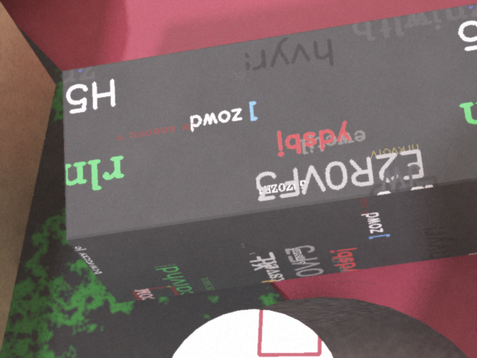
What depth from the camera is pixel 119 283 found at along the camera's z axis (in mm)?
555

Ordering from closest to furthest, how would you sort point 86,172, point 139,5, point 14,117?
1. point 86,172
2. point 14,117
3. point 139,5

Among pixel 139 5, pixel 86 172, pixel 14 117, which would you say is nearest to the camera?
pixel 86 172

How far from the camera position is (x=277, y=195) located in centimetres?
50.2

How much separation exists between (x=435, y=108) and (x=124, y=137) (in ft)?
0.378

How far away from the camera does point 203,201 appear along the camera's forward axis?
1.662ft

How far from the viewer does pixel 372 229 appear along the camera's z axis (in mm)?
524

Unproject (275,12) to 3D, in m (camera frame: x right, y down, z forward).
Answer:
(0.016, -0.074, 0.622)

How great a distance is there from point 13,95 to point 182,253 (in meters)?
0.106

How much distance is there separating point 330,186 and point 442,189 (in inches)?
1.55

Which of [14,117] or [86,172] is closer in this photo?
[86,172]

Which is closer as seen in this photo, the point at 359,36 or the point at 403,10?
the point at 359,36

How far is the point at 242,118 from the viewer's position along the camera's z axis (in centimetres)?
51.7

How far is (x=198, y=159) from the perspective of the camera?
20.23 inches

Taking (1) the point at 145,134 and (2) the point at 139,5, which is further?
(2) the point at 139,5

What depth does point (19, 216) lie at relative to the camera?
59.1cm

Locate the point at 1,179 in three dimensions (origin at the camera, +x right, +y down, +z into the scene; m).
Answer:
(-0.096, 0.000, 0.571)

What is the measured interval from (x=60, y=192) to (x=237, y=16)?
4.38 inches

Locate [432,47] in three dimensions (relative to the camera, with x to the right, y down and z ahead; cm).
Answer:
(7.1, -4.8, 51.4)

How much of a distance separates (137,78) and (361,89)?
8.6 cm

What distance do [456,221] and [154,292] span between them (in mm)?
128

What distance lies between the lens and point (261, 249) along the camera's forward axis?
0.534m

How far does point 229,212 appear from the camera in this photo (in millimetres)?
503
